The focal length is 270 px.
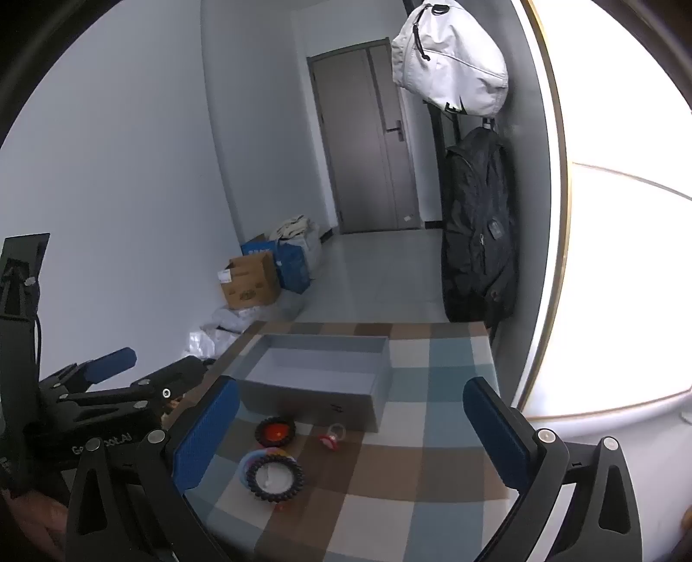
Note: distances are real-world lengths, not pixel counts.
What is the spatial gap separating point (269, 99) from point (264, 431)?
217.4cm

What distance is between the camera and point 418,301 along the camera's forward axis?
4.369 ft

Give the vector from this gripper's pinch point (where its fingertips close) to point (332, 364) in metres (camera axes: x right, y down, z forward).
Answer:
(-0.030, 0.051, 0.230)

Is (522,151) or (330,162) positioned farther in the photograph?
(330,162)

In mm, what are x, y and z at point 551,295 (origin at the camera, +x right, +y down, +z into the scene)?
(319, -8, 344)

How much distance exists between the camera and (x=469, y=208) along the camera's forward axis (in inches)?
17.46

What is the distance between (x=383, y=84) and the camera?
1.851 metres

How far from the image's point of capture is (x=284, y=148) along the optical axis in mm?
1818

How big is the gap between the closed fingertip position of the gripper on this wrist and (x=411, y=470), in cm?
16.2

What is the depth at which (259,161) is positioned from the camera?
155.5cm

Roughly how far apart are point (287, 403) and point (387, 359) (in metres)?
0.128

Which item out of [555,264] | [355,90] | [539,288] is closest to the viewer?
[555,264]

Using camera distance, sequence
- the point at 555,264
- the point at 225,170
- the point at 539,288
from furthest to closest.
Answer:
the point at 225,170 → the point at 539,288 → the point at 555,264

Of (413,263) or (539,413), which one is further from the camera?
(413,263)

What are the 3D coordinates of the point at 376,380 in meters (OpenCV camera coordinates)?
(0.022, 0.079, 0.257)

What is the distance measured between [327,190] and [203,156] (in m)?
1.570

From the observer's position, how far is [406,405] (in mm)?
292

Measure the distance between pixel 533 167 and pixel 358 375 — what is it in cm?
42.1

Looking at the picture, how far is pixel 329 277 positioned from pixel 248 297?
2.157ft

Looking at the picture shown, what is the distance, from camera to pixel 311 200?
229.5 centimetres

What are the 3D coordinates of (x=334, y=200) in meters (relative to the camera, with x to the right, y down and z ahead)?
(-0.198, -1.014, 2.577)

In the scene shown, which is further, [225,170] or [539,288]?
[225,170]

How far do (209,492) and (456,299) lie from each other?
0.583m

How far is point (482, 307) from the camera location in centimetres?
50.9

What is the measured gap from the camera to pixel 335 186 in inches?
99.05

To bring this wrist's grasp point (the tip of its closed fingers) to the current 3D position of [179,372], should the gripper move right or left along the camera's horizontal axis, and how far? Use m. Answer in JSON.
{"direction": "left", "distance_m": 0.098}

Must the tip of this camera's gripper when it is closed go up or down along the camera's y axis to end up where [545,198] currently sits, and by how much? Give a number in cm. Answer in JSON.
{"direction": "up", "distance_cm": 18.7}
